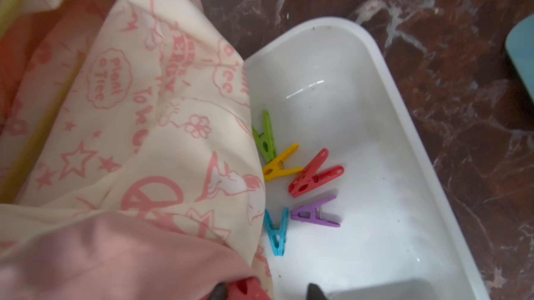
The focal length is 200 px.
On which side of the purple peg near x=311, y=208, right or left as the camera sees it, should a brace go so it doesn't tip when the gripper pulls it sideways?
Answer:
left
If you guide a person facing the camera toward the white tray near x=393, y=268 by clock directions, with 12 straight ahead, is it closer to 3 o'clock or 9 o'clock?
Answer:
9 o'clock
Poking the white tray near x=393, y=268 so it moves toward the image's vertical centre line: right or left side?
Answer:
right
